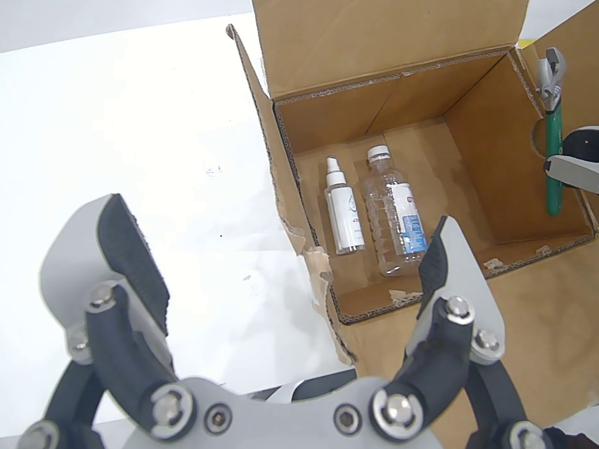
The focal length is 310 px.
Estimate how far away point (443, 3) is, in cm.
29.8
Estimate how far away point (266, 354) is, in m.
0.412
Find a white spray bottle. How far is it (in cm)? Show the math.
Pixel: (345, 211)
Edges: (332, 156), (351, 252)
Apparent size = √((351 − 332)² + (252 − 156)²) = 98 px
Actual size ≈ 13.8 cm
Distance = focal length × actual size / apparent size = 310 × 13.8 / 98 = 43.7 cm
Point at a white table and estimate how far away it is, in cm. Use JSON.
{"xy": [114, 119], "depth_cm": 47.3}
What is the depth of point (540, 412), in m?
0.218
